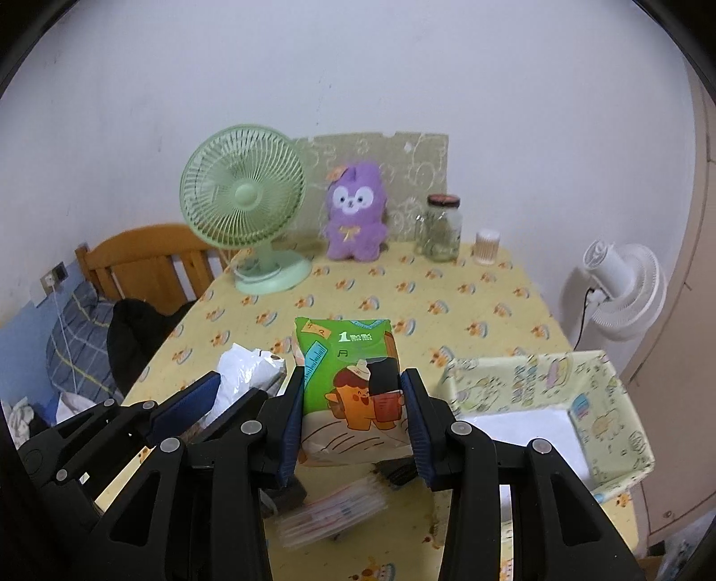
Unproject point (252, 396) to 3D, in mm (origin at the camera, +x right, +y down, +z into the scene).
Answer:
(-50, 43, 121)

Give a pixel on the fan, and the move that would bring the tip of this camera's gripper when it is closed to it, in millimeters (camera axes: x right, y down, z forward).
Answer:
(244, 197), offset (-172, -204, 247)

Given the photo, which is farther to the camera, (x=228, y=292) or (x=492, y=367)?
(x=228, y=292)

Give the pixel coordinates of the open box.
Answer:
(627, 411)

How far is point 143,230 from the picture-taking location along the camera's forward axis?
0.694 m

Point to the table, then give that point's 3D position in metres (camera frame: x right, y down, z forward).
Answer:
(448,295), at (0.168, -0.020, 0.484)

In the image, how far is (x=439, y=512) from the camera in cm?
17.4

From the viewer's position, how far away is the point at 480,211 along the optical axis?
61.8 cm

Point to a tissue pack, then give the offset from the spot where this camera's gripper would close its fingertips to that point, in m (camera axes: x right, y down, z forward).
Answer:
(351, 393), offset (-0.003, -0.002, -0.024)

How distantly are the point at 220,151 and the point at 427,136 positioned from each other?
17.61 inches

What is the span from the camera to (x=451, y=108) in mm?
481

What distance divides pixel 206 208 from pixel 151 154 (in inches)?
20.79

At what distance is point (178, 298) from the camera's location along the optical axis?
0.858 meters

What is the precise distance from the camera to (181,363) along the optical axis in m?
0.379

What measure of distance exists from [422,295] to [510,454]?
43.5 centimetres

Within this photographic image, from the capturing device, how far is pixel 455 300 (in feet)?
1.547

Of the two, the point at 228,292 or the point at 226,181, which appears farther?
the point at 228,292

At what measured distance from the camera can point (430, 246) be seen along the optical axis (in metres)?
0.579

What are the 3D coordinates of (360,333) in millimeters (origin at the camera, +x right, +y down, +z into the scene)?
(2, 13, 129)

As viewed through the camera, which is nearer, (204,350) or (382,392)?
(382,392)

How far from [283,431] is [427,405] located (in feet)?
0.163
